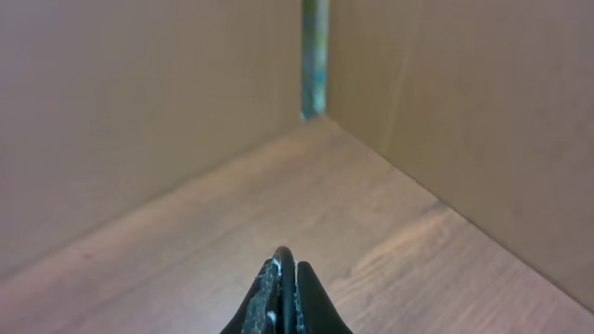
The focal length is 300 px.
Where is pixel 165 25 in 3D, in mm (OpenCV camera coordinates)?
(-206, -225, 479)

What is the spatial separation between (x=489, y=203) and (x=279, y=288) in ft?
1.90

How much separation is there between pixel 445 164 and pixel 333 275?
0.30 meters

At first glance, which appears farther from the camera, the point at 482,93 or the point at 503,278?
the point at 503,278

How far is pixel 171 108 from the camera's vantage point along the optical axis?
22.21 inches

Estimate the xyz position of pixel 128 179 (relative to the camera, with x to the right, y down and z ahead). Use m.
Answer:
(-0.327, 0.027, 0.592)

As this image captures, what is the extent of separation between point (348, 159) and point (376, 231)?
19.8cm

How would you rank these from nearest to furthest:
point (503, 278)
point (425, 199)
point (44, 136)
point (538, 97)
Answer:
point (538, 97), point (44, 136), point (503, 278), point (425, 199)

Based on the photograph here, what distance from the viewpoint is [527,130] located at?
16.68 inches

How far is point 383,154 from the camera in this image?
70.6 centimetres

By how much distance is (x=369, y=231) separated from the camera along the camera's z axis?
0.58 m

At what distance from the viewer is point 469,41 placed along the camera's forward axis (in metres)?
0.43

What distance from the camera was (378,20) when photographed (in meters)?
0.55

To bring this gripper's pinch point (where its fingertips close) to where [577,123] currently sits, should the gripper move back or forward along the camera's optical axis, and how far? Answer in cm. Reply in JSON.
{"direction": "forward", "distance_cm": 27.8}

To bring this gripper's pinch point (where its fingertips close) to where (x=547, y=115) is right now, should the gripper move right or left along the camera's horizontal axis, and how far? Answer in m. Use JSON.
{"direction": "right", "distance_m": 0.335}

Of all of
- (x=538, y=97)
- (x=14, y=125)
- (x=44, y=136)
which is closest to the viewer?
(x=538, y=97)

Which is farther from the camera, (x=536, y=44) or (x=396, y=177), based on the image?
(x=396, y=177)

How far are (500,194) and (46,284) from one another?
817mm

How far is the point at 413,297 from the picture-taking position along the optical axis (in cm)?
49.6

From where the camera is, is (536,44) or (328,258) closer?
(536,44)

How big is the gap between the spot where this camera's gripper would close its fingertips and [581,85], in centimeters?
44.6

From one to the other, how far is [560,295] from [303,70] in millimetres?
649

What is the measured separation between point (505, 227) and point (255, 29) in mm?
585

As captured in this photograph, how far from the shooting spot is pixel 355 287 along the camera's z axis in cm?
51.2

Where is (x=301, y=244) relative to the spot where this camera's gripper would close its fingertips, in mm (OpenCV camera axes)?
(13, 114, 476)

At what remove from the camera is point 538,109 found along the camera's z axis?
0.40m

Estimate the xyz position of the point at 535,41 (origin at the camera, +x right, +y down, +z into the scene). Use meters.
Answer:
(0.299, -0.155, 0.370)
